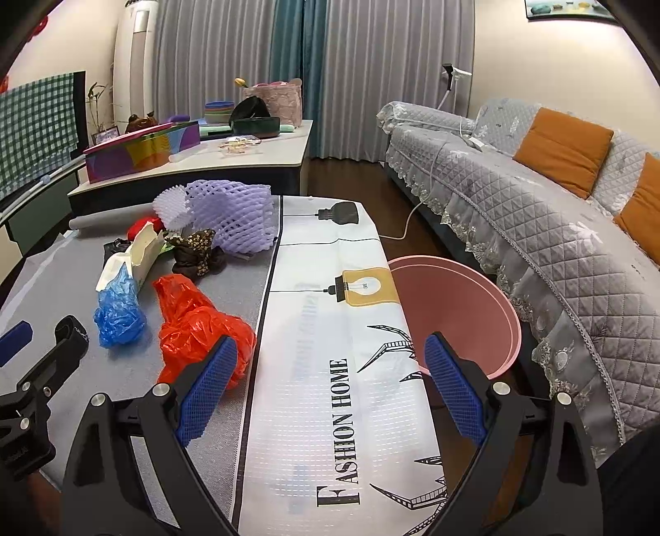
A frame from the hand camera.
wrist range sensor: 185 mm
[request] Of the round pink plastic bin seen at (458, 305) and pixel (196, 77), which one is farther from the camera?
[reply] pixel (196, 77)
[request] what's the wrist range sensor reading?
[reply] 185 mm
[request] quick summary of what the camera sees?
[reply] A living room with gripper jaws in the foreground over a table holding plastic bags and foam netting, plus a covered sofa, a round tub and curtains behind.
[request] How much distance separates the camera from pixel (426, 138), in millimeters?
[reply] 1018 mm
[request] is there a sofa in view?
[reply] Yes, on the right.
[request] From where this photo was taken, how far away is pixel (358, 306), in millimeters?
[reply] 258 mm
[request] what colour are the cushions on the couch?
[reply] The cushions are orange-brown.
